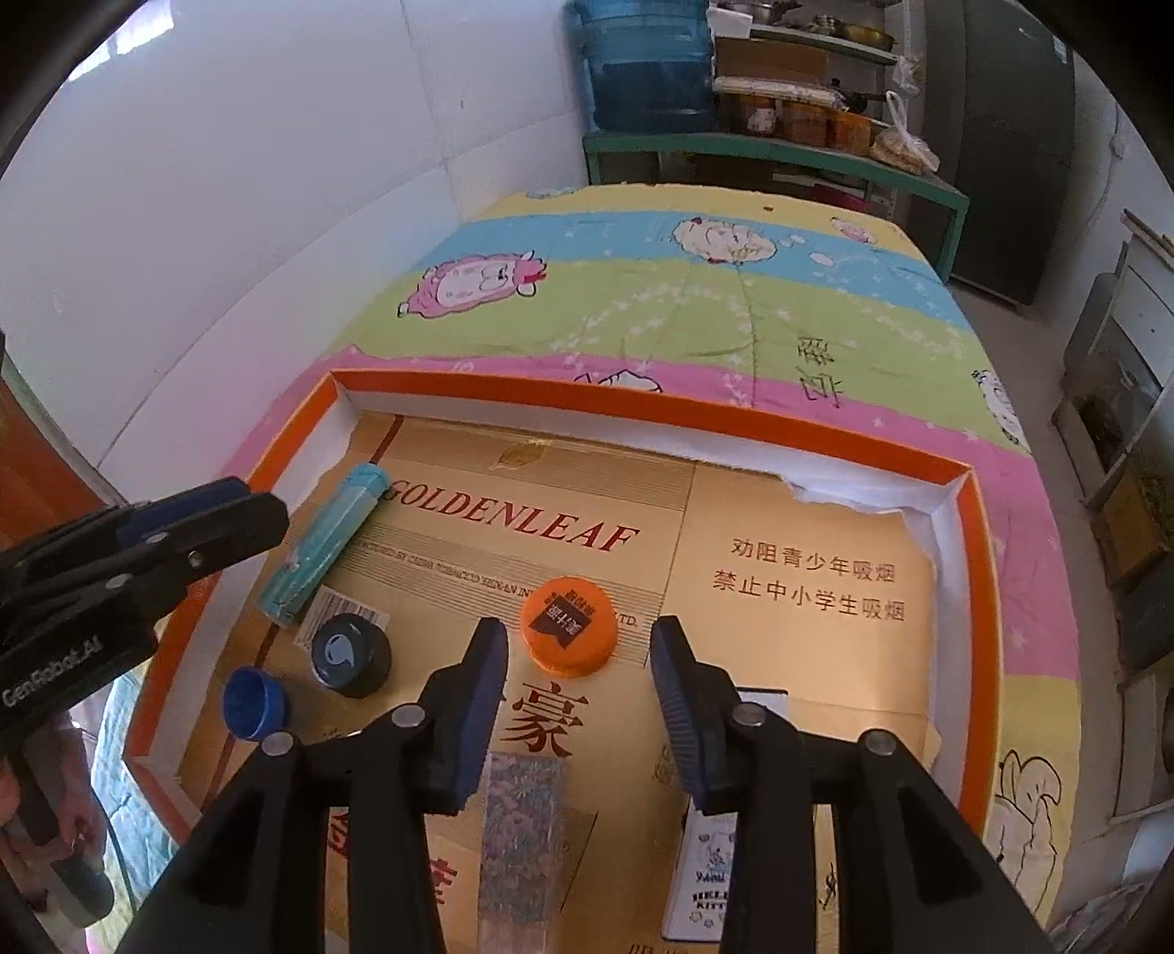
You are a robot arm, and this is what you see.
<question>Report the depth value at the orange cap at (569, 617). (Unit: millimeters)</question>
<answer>Approx. 134 millimeters</answer>
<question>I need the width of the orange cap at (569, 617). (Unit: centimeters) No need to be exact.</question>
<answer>Approx. 3 centimeters</answer>
